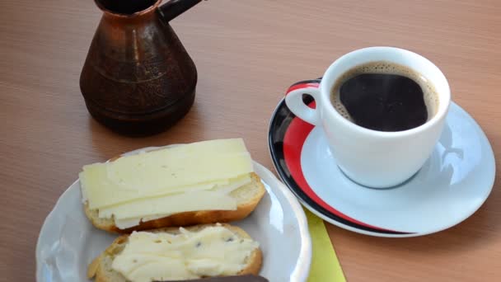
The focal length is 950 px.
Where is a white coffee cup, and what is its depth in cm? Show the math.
Position in the image: (374, 144)
Edges: (293, 90), (432, 149)
Size in the image = √((432 - 293)² + (149 - 90)²) = 151 px
Real size ≈ 8.3 cm
Distance = focal length · real size / size in the image = 950 · 8.3 / 151 = 52.2 cm
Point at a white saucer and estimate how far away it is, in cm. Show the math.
Position in the image: (391, 206)
Edges: (278, 171), (490, 186)
Size in the image = √((490 - 278)² + (186 - 171)²) = 213 px
Real size ≈ 12.2 cm
Distance = focal length · real size / size in the image = 950 · 12.2 / 213 = 54.4 cm
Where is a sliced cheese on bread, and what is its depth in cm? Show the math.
Position in the image: (170, 185)
Edges: (83, 198), (256, 175)
Size in the image = √((256 - 83)² + (198 - 175)²) = 175 px
Real size ≈ 9.7 cm
Distance = focal length · real size / size in the image = 950 · 9.7 / 175 = 52.7 cm
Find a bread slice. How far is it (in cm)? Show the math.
Position in the image: (194, 217)
Edges: (95, 227), (262, 197)
Size in the image = √((262 - 95)² + (227 - 197)²) = 170 px
Real size ≈ 9.3 cm
Distance = focal length · real size / size in the image = 950 · 9.3 / 170 = 52.0 cm
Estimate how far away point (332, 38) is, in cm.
64.7
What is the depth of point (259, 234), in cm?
52.1
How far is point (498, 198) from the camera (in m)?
0.547
